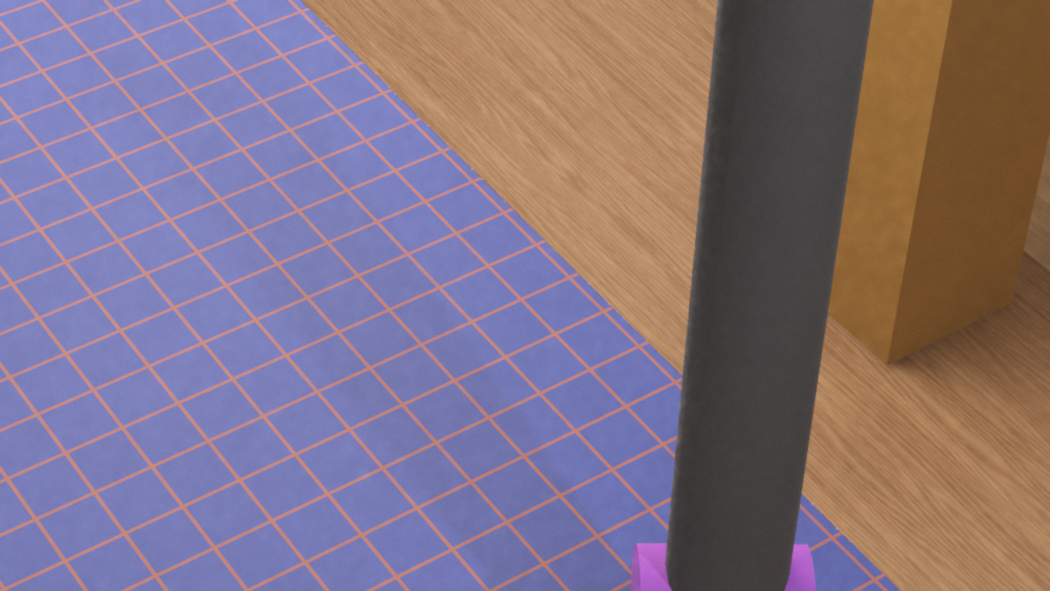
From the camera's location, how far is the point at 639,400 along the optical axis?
160.2 centimetres

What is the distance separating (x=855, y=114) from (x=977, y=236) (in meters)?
1.855

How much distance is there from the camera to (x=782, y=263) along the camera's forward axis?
42.69 inches

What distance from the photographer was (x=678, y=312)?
299.1 centimetres

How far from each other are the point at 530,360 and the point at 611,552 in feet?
0.582

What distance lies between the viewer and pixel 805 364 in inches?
44.86

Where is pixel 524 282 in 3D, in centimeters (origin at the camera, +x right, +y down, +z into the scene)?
(0.0, -0.9, 168.4)

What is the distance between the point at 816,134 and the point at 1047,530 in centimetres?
179.9

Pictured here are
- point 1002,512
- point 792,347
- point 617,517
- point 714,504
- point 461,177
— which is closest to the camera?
point 792,347

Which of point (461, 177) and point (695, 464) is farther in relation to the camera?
point (461, 177)

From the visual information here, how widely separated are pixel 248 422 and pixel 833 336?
1497 mm

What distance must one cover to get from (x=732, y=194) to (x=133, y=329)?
680 millimetres

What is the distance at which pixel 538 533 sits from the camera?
1.514 metres

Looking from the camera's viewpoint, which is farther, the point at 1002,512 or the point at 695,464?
the point at 1002,512

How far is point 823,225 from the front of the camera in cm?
108.0

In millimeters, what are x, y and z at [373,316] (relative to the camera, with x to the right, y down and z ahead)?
(-105, 14, 1656)

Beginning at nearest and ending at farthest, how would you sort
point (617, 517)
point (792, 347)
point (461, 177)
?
point (792, 347)
point (617, 517)
point (461, 177)

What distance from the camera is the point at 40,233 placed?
1.710 meters

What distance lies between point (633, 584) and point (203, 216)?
0.547 m

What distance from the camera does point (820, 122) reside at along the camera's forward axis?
1.034 meters

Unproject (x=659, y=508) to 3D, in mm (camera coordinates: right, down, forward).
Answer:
(86, 136, 1532)

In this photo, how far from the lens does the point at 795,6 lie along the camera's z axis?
99.1cm

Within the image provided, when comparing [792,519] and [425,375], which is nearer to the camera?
[792,519]
